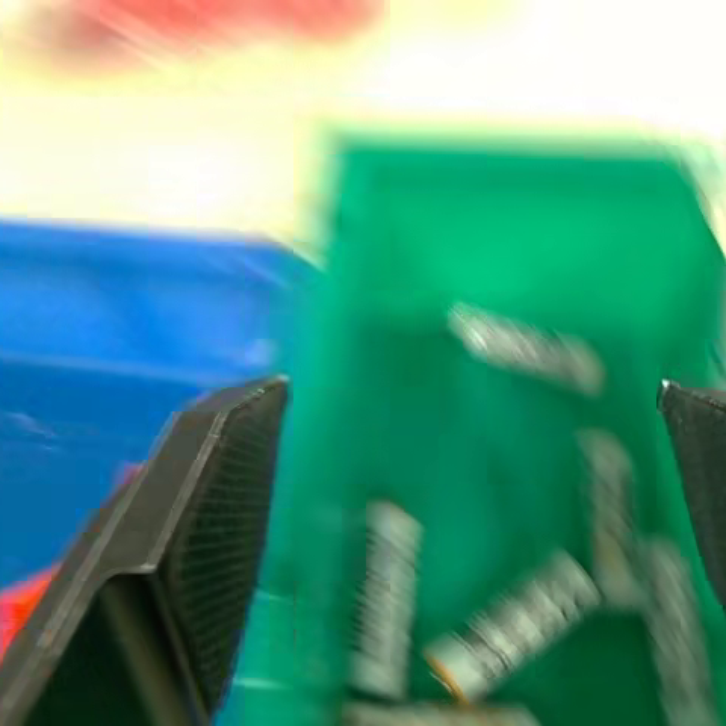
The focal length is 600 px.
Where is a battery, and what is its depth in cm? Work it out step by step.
Location: (472, 658)
Endpoints: (441, 681), (587, 574)
Span in the image = sqrt((587 - 441)**2 + (681 - 574)**2) = 181 px
Physical span ~ 5.0 cm
Depth = focal length * physical span / span in the image = 600 * 5.0 / 181 = 16.6 cm
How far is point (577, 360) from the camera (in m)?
0.20
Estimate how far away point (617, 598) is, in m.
0.16
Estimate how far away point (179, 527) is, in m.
0.06
